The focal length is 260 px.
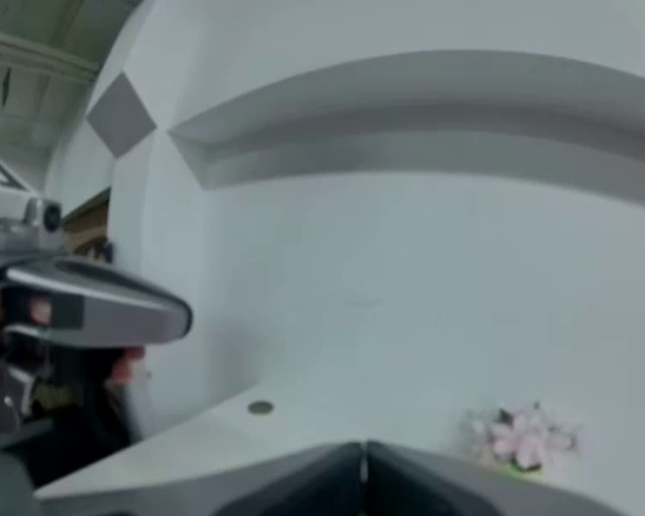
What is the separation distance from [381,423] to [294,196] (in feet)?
1.920

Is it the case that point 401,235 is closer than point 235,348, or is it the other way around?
point 401,235

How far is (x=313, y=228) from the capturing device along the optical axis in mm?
613

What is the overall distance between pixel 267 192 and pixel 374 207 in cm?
30.4

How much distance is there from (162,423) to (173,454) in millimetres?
430

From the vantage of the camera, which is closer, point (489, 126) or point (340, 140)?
point (489, 126)

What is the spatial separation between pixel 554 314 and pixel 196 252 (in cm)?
96.3

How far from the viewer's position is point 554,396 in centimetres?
31.4

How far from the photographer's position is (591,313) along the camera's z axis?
30.2 cm

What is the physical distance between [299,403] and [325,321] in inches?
9.28

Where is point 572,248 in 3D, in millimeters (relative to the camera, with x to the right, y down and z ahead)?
(434, -44, 335)

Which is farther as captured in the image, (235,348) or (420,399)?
(235,348)

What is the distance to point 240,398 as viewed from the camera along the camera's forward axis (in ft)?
1.957

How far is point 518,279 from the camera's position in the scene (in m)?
0.382

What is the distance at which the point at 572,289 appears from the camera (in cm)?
32.7

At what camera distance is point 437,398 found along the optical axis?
43.6 cm

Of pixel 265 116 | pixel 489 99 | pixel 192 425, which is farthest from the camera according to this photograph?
pixel 265 116

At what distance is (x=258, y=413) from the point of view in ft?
1.750

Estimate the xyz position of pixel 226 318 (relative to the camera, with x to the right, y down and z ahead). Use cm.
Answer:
(-30.0, 17.6, 76.4)

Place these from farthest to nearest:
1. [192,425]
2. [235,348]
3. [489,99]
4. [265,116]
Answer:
1. [235,348]
2. [265,116]
3. [192,425]
4. [489,99]

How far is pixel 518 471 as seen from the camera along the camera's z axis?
22.6cm

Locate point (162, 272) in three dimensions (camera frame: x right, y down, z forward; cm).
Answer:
(-48.0, 2.5, 72.7)

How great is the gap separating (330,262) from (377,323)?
0.174m
